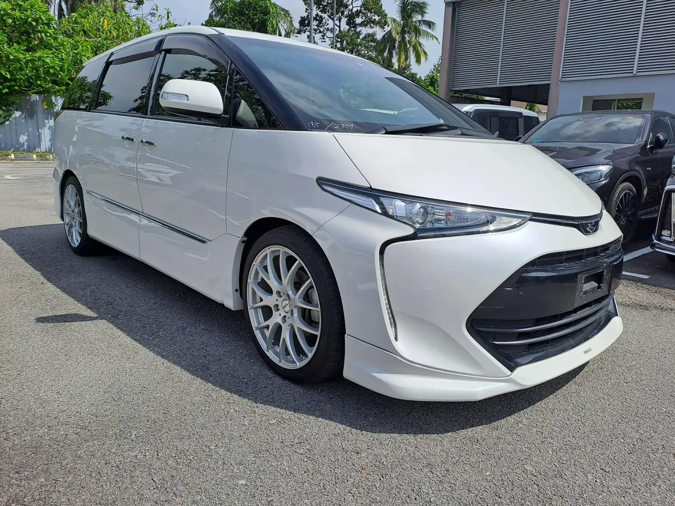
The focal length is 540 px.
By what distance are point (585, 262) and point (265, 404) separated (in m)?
1.57

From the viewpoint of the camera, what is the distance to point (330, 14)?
135 feet

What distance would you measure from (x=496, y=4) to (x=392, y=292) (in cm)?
1791

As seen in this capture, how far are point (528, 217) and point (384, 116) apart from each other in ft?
3.44

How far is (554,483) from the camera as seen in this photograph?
78.3 inches

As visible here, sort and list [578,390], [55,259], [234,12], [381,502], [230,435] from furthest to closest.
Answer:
[234,12]
[55,259]
[578,390]
[230,435]
[381,502]

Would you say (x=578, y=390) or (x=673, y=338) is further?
(x=673, y=338)

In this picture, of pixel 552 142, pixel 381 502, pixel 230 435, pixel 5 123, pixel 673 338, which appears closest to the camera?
pixel 381 502

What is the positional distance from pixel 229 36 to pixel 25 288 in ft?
7.87

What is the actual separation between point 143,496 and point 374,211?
1.34 m

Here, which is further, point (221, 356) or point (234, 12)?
point (234, 12)

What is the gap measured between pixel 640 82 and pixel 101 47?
1713 centimetres

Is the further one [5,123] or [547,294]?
[5,123]

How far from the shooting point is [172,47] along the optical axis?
3539 mm

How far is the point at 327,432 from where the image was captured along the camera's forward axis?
7.43ft

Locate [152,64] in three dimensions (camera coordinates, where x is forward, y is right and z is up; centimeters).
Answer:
(371, -126, 129)

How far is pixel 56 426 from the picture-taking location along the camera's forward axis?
2242 mm

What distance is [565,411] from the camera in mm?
2482

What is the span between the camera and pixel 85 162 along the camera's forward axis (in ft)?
14.4

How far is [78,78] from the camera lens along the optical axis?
200 inches

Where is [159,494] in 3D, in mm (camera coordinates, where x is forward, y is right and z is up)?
(1860, -611, -828)

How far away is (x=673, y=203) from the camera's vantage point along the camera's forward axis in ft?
14.8

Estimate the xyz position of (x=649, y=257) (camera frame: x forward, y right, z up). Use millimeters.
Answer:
(5562, 3201, -47)
